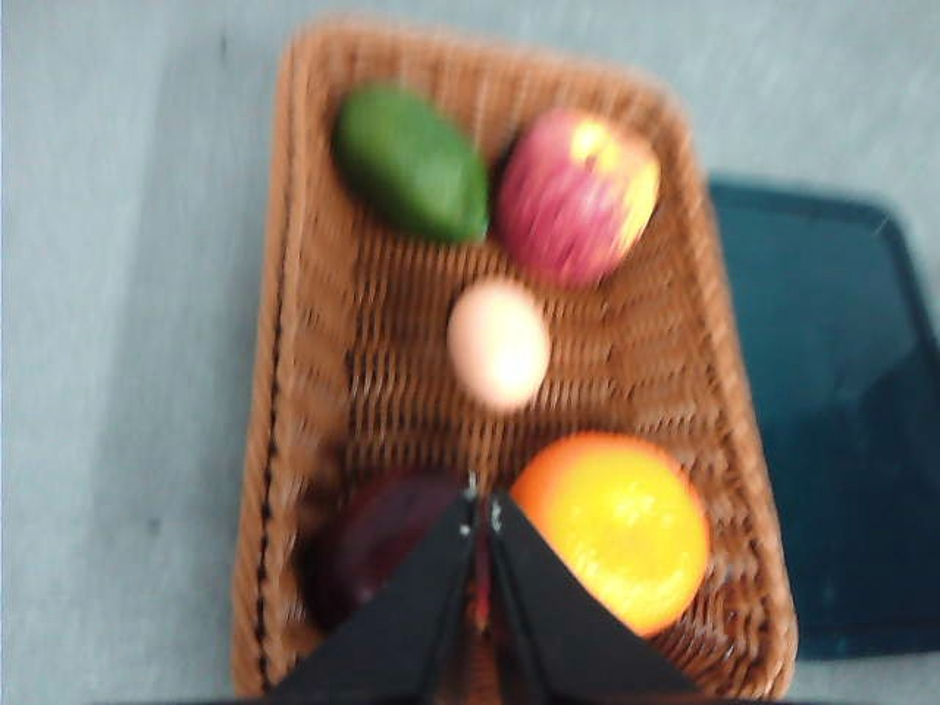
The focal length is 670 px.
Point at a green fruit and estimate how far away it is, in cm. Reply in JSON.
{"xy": [409, 160], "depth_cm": 28.7}
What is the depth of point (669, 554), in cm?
24.0
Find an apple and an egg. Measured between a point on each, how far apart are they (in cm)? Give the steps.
Apple: at (577, 196), depth ~ 28.2 cm
Egg: at (500, 342), depth ~ 28.1 cm
Gap across the image ~ 7.0 cm
Depth gap = 28.2 - 28.1 = 0.1 cm
Total distance = sqrt(gap across the image**2 + depth gap**2) = sqrt(7.0**2 + 0.1**2) = 7.0 cm
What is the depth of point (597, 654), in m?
0.075
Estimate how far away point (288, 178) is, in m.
0.267
